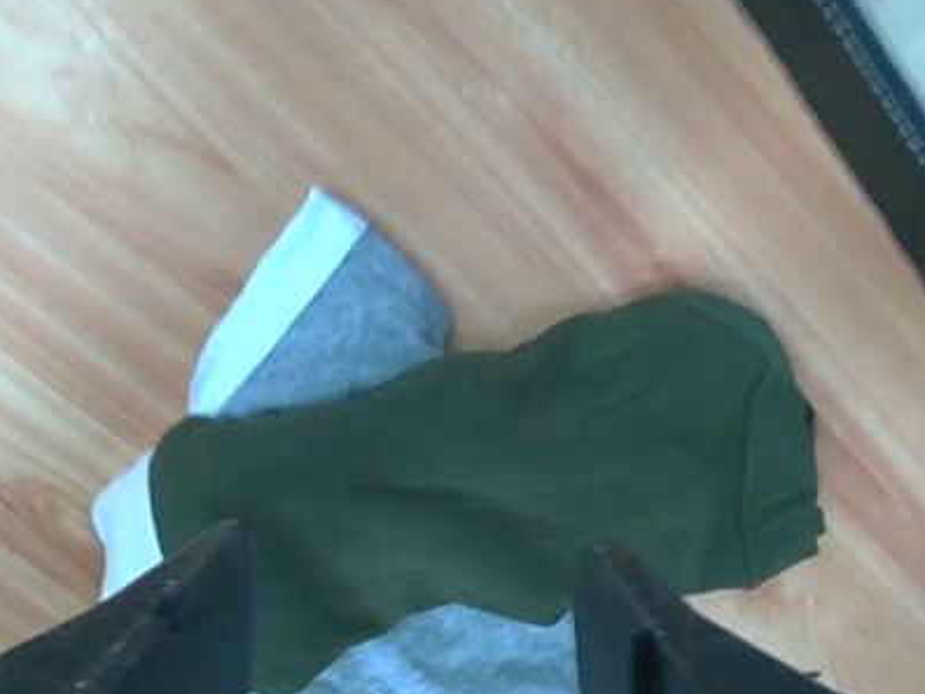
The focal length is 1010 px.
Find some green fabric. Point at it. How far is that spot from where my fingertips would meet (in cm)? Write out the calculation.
Where the fingertips would meet: pixel (412, 552), depth ≈ 14.9 cm
Green fabric: pixel (423, 494), depth ≈ 28.3 cm
Ahead = object depth − fingertip depth = 28.3 − 14.9 = 13.4 cm
Right of the fingertips ≈ -0.2 cm
Down from the fingertips ≈ 0.0 cm
Total distance = √(ahead² + right² + down²) = √(13.4² + (-0.2)² + 0.0²) = 13.4 cm
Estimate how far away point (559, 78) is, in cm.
29.5
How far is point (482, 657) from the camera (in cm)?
31.1
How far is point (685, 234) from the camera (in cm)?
31.2
